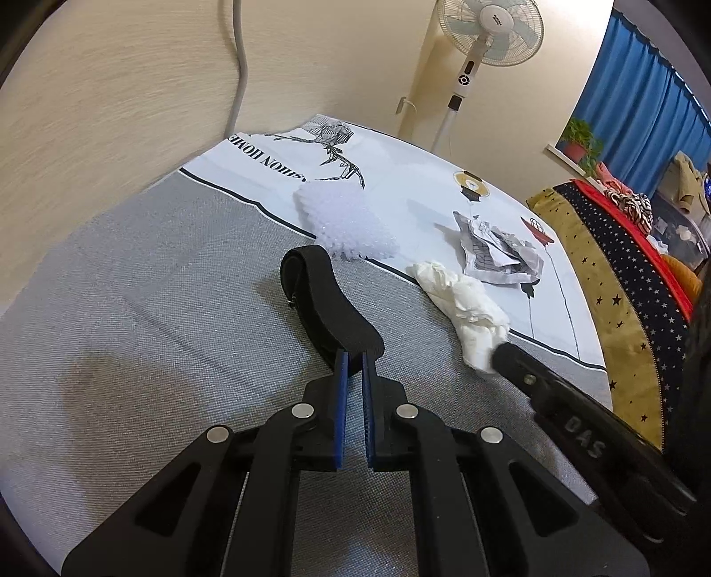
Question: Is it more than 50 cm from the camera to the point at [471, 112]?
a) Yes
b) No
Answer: a

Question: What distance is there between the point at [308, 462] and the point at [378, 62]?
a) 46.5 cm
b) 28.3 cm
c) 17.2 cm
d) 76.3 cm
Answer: d

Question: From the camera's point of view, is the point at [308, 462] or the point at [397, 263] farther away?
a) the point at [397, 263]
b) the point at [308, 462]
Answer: a

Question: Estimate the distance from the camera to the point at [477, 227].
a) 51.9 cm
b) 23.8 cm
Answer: b

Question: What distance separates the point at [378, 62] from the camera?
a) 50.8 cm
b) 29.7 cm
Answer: a

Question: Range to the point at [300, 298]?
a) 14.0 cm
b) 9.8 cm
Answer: a

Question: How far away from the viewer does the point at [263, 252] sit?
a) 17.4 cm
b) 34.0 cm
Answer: a

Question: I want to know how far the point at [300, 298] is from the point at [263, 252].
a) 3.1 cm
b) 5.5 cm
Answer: b

